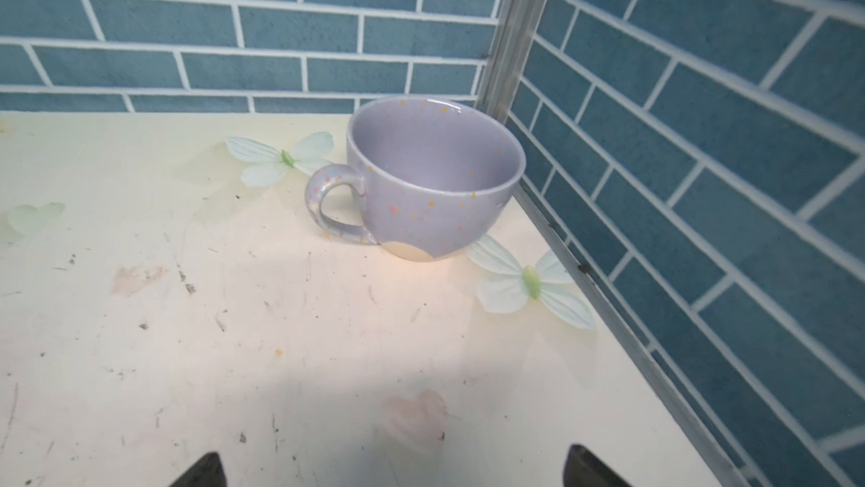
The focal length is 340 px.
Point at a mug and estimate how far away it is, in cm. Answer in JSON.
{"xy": [437, 163], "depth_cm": 28.9}
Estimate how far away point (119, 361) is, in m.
0.19
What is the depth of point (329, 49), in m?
0.38
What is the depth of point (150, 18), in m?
0.33
